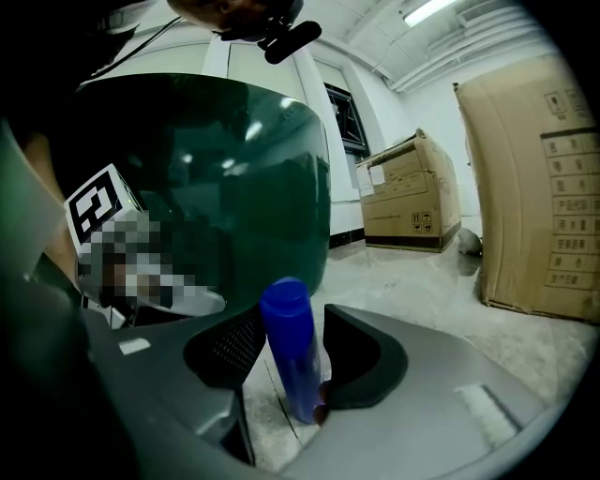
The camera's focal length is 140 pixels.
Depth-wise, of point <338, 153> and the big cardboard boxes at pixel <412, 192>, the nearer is the big cardboard boxes at pixel <412, 192>.
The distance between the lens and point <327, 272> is 557 mm.
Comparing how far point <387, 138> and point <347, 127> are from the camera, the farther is point <347, 127>.
